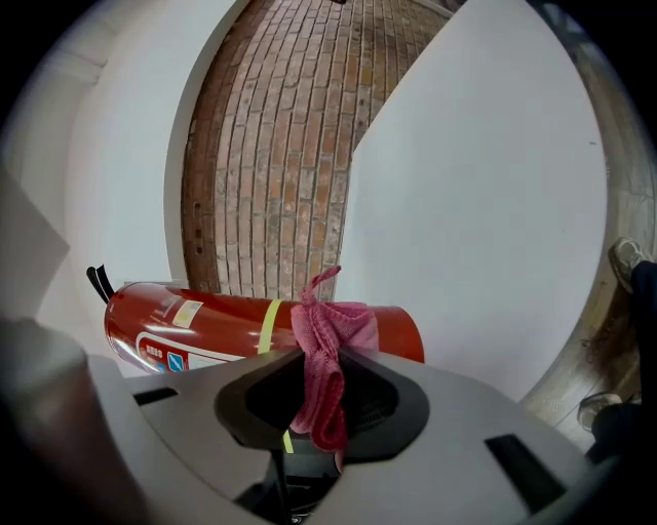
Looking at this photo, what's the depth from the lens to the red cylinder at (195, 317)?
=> 0.120 m.
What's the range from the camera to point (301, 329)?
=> 0.101 m.
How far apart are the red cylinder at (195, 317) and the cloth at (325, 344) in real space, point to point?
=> 0.126 m.
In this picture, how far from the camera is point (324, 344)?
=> 0.098 m.
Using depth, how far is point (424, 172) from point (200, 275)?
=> 0.858 m.
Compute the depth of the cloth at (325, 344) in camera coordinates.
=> 0.098 m.
